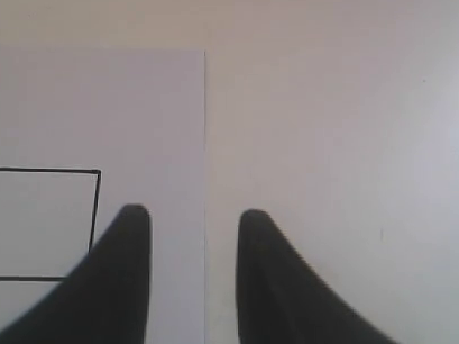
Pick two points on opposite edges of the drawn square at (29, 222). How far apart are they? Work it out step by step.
Actual size ≈ 8.5 cm
Opposite edges: (27, 280), (31, 169)
Size in pixels = √((31 - 27)² + (280 - 169)²) = 111 px
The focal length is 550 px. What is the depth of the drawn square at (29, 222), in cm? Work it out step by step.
Distance = focal length · actual size / size in pixels = 550 · 8.5 / 111 = 42.1 cm
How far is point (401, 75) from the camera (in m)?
0.492
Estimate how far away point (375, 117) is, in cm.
46.6
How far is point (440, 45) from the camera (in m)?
0.513
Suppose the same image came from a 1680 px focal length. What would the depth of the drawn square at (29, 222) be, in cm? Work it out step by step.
Distance = focal length · actual size / size in pixels = 1680 · 8.5 / 111 = 128.6 cm
